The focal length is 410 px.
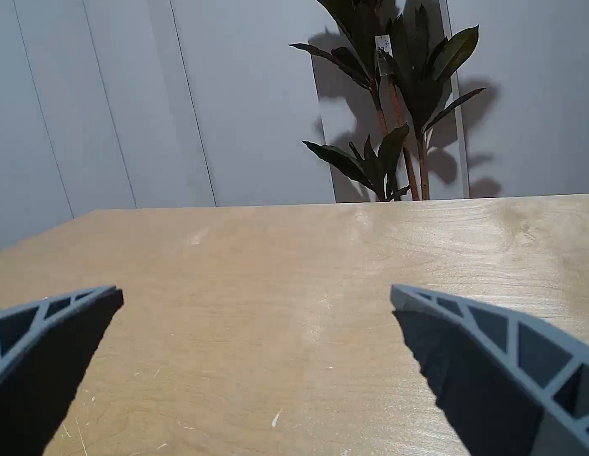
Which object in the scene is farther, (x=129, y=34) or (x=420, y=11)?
(x=129, y=34)

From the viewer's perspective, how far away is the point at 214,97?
1980 mm

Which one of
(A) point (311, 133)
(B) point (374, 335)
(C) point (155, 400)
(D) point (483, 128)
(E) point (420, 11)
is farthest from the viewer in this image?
(A) point (311, 133)

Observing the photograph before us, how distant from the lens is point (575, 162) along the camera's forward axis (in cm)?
141.1

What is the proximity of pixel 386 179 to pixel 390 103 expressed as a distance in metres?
0.261

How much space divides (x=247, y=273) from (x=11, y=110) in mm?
1748

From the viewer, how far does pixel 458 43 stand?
1201mm

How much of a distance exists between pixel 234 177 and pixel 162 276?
5.477 feet

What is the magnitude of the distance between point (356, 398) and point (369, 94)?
1361 millimetres

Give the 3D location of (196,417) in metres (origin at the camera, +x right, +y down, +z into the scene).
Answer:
(-0.061, 0.122, 0.258)

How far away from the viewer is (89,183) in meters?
1.988

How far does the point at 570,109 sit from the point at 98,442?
1.653m

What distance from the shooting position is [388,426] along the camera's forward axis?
229 mm

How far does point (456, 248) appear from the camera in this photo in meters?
0.413

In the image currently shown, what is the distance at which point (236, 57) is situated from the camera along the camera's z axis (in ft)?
6.029

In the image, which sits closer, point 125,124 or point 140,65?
point 140,65

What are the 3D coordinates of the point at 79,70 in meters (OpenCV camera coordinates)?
(-1.103, -0.794, 1.882)

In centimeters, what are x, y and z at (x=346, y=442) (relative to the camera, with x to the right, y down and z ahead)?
(2.9, 11.7, 22.3)

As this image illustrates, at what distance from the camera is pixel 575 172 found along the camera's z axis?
4.673ft

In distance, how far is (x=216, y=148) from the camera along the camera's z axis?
2096 mm

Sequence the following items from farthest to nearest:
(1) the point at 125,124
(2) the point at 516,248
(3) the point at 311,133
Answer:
(1) the point at 125,124 > (3) the point at 311,133 > (2) the point at 516,248

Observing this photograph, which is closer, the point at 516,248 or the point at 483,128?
the point at 516,248

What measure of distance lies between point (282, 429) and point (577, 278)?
25.7 centimetres
